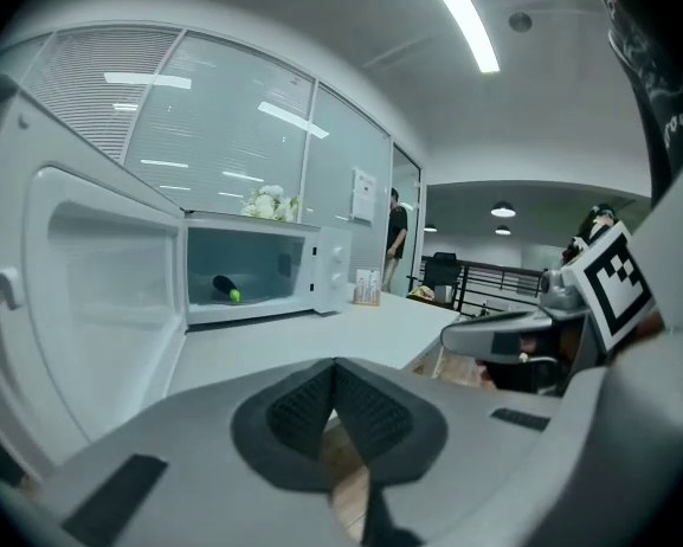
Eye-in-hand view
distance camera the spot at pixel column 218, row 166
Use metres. 0.774
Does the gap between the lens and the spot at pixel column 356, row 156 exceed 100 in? No.
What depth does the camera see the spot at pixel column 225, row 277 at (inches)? 17.9
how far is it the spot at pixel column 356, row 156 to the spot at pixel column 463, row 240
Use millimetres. 3290
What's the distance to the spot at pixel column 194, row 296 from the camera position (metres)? 0.384
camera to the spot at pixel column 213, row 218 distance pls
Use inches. 12.0
